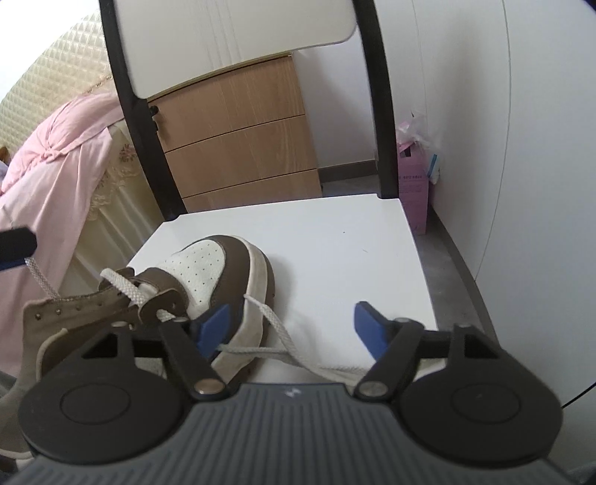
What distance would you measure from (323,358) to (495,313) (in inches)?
18.50

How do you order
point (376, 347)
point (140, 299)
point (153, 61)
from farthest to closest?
point (153, 61) → point (140, 299) → point (376, 347)

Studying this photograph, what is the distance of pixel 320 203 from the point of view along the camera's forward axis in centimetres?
32.9

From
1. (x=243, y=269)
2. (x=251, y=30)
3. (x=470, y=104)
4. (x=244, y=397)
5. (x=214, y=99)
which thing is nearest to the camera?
(x=244, y=397)

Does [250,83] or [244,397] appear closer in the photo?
[244,397]

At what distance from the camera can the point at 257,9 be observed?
22.1cm

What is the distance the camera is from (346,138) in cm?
107.2

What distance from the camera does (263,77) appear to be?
1.755ft

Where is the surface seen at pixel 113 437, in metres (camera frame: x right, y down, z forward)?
(-0.034, 0.038, 0.035)

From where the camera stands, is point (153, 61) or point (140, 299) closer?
point (140, 299)

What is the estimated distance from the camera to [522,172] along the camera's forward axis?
29.7 cm

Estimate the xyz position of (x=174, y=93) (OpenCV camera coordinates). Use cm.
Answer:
(-27.5, -34.7, 54.9)

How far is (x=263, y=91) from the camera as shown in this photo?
1.825 ft

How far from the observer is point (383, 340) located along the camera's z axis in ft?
0.291

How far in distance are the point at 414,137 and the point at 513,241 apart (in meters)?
0.383

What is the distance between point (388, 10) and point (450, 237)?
2.342 ft

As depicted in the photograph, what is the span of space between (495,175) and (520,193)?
79 mm

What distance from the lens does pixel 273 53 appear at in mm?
250

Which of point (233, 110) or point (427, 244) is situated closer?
point (233, 110)

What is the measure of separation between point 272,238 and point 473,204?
0.453 m

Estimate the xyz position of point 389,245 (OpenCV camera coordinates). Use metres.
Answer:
(0.092, 0.004, 0.249)

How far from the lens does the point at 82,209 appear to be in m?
0.475

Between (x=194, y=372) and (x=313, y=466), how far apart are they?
0.124 feet
